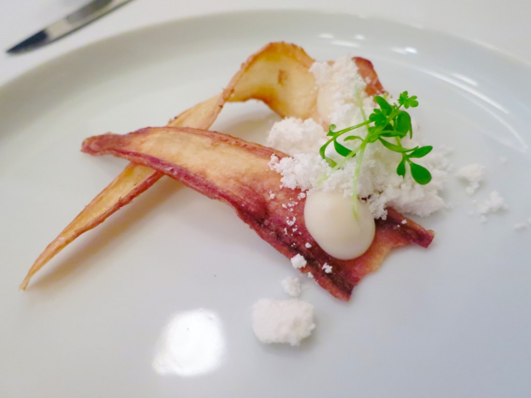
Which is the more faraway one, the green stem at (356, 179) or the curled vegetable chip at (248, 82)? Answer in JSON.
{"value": "curled vegetable chip"}
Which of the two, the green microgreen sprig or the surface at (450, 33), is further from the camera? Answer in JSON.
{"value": "surface at (450, 33)"}
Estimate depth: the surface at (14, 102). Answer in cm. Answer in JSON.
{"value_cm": 16.8}
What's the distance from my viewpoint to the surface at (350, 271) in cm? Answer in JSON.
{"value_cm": 12.1}
